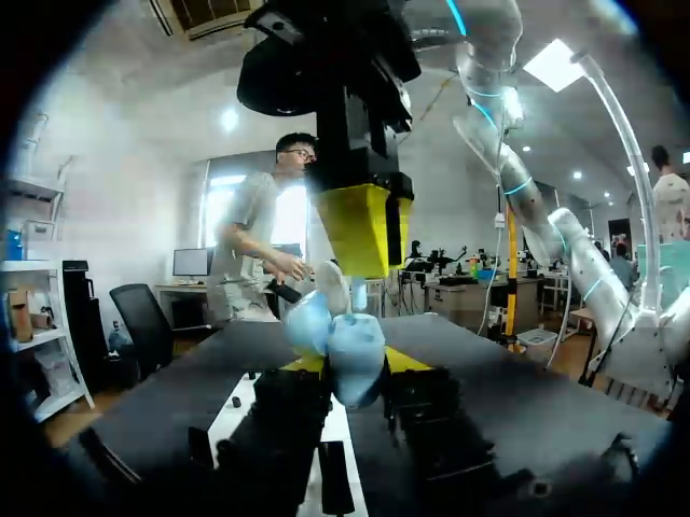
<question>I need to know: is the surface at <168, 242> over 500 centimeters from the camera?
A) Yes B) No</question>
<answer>B</answer>
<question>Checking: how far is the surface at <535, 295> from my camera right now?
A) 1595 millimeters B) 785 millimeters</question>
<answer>A</answer>
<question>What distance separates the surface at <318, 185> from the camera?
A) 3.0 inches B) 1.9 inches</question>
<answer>A</answer>
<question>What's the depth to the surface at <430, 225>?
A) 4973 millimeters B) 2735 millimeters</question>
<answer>B</answer>
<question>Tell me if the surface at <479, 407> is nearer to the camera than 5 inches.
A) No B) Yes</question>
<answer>A</answer>
